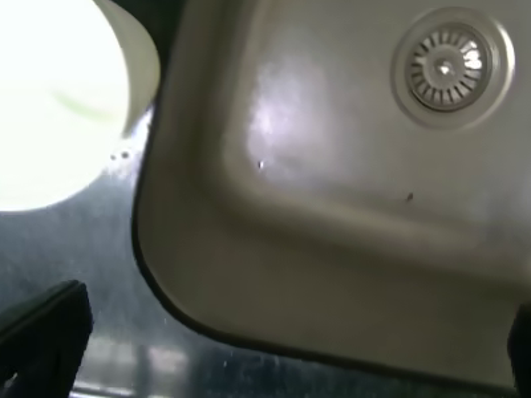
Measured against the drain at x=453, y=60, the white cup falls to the left in the image.
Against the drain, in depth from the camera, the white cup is closer.
